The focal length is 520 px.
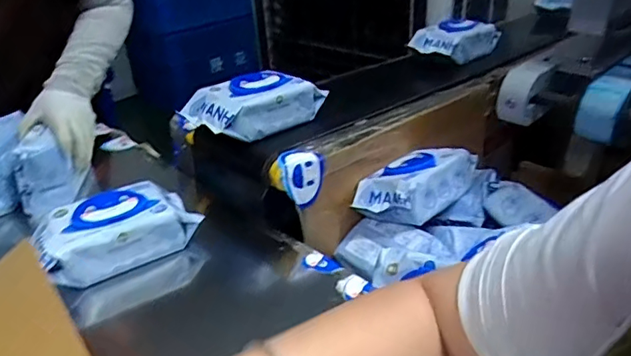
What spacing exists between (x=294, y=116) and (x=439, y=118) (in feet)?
1.10

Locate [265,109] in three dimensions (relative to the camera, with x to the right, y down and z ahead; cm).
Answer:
(-8.2, -11.3, 84.7)

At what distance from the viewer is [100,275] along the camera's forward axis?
27.47 inches

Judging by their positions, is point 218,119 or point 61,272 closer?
point 61,272

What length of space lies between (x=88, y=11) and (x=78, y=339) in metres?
0.96

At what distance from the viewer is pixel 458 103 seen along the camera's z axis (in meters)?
1.14

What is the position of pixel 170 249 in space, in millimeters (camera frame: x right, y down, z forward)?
(-212, 104, 754)

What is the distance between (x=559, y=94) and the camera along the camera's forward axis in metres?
0.82

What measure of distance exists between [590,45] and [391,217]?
0.44 metres

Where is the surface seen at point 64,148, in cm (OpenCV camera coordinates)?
(-42.6, -5.0, 88.2)

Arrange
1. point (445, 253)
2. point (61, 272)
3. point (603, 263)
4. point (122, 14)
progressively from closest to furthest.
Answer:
point (603, 263) → point (61, 272) → point (445, 253) → point (122, 14)

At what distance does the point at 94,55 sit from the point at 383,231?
0.65m

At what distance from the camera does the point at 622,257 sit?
239 mm

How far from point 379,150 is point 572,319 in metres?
0.69

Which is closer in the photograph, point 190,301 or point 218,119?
point 218,119

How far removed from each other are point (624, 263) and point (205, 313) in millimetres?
840

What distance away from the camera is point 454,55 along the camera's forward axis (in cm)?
141.1

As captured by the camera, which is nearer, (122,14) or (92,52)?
(92,52)

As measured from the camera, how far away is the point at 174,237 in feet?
2.47

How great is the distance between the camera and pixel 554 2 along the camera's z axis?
171.3 cm

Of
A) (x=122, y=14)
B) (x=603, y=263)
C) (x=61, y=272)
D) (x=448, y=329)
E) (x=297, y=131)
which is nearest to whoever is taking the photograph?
(x=603, y=263)

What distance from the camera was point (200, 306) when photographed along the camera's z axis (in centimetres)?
96.7

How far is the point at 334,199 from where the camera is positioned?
2.882 feet
